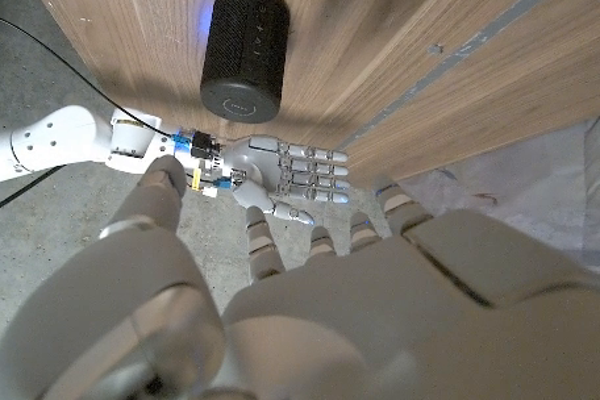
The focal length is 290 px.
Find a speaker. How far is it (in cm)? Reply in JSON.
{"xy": [250, 15], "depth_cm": 26.1}
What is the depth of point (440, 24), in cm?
29.0
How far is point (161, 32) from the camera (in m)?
0.352
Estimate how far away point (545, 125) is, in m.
0.448
